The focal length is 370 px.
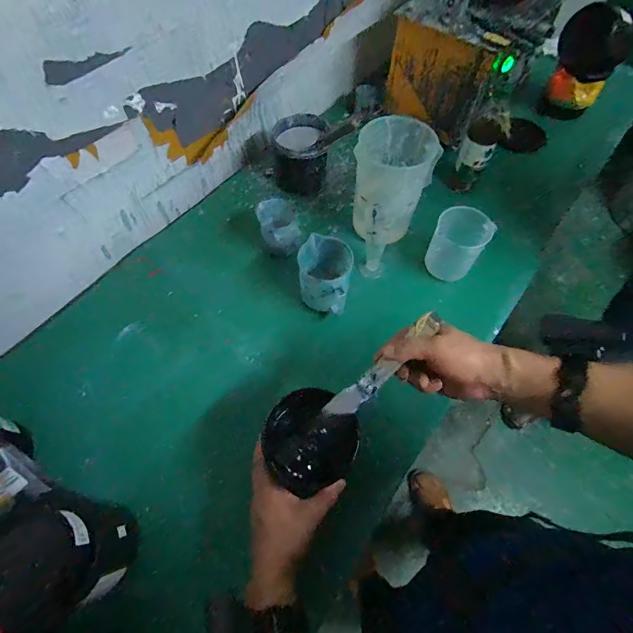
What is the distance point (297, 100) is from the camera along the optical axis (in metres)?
0.888

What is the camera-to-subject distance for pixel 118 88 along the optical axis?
58.4 centimetres

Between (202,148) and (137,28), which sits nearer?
(137,28)

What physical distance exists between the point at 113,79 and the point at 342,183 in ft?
1.522

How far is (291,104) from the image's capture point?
2.900ft

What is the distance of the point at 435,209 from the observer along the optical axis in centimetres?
84.7

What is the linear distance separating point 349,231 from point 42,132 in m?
0.540

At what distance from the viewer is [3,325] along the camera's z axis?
2.162 feet

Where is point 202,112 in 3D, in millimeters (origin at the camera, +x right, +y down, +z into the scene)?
(-225, -404, 725)

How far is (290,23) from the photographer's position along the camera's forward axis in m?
0.754

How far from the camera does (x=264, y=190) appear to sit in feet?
2.727

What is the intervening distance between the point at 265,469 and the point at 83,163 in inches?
22.39

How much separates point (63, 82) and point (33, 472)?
548 millimetres

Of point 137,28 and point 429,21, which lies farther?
point 429,21

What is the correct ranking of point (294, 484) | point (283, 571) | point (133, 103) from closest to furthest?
point (283, 571) → point (294, 484) → point (133, 103)

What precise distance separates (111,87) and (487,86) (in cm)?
70.9

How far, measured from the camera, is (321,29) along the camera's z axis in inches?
32.80

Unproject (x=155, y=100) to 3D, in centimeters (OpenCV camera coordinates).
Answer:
(-28.1, -37.7, 64.2)

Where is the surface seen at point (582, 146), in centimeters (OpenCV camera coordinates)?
(68.9, -43.9, 94.7)

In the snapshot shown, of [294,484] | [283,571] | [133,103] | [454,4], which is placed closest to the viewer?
[283,571]

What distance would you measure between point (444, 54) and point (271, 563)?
977mm

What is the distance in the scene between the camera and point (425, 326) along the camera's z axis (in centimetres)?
42.2
